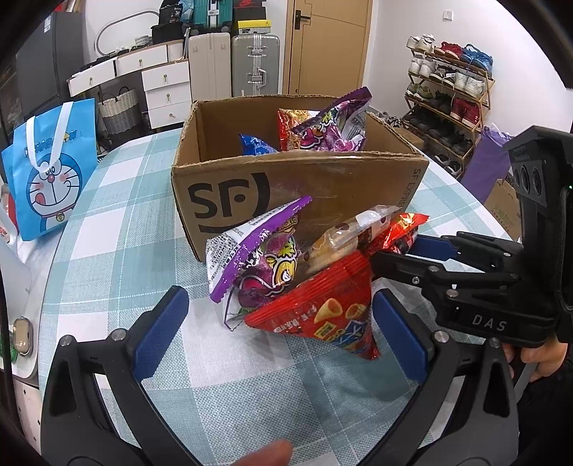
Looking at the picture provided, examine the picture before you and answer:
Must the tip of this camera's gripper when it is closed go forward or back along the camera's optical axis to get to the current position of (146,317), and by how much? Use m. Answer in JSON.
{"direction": "back", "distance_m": 0.056}

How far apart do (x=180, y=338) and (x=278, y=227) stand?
0.492ft

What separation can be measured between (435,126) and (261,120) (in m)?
2.24

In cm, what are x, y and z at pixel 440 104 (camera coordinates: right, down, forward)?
(152.3, -115.2, 145.6)

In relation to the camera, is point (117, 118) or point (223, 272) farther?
point (117, 118)

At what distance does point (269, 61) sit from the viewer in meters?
1.64

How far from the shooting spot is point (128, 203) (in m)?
0.32

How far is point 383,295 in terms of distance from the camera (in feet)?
0.33

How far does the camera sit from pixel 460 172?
1.49 m

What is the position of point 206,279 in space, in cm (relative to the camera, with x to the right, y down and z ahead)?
(-8.5, 6.1, 23.8)

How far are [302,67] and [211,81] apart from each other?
1.25 meters

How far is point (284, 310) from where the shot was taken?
0.480 ft

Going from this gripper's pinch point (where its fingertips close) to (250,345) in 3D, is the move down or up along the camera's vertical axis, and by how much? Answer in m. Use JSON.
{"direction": "down", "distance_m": 0.080}

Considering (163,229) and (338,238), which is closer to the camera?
(338,238)

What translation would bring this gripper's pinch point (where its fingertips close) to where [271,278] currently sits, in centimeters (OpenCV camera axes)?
(-0.7, 0.7, 4.2)

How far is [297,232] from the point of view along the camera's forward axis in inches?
9.05

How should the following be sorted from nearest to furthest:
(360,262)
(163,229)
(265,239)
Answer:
(360,262) → (265,239) → (163,229)

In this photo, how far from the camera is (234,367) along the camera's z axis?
0.17 m

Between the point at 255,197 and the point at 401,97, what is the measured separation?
9.415 feet

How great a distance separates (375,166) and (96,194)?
1.619ft

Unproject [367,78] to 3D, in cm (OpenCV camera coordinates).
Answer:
(125.0, -211.0, 247.1)

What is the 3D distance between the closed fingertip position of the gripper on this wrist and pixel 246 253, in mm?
44

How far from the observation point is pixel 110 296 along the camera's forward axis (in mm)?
203

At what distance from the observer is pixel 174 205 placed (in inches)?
12.69

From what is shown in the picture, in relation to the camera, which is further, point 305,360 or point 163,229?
point 163,229

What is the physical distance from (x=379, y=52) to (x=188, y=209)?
3265 millimetres

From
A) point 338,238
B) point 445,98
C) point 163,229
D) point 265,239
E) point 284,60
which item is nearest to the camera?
point 338,238
